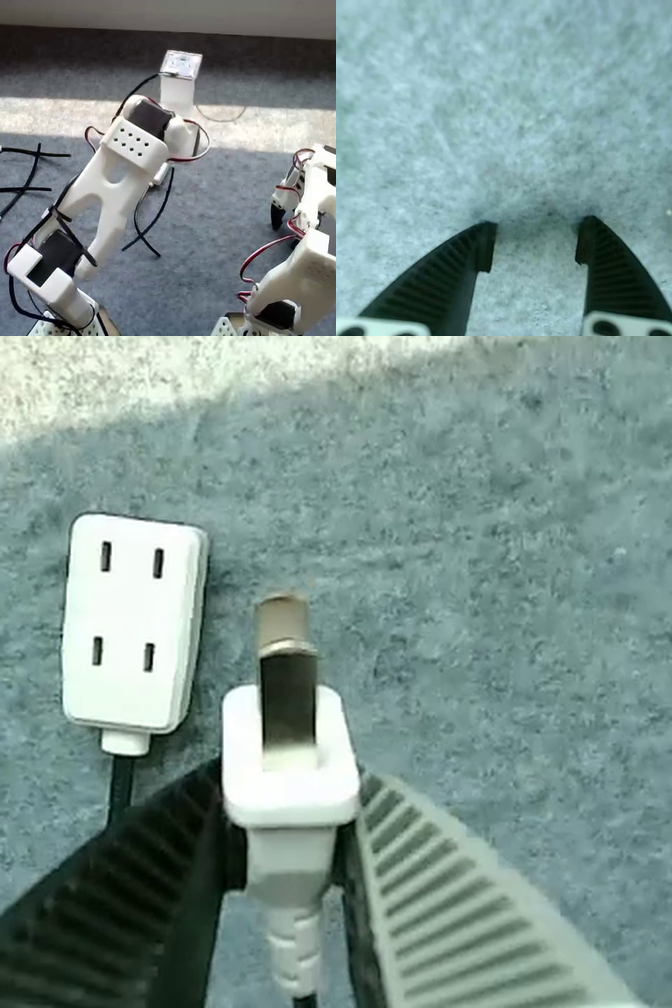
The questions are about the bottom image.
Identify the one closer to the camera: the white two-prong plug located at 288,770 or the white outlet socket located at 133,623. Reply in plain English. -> the white two-prong plug
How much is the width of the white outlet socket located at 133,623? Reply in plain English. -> The white outlet socket located at 133,623: about 3.1 cm.
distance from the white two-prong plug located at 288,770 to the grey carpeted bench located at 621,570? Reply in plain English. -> My estimate is 15.2 cm.
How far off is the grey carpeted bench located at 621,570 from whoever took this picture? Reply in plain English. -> The depth is 23.4 cm.
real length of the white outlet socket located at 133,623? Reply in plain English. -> Somewhere around 5.9 cm.
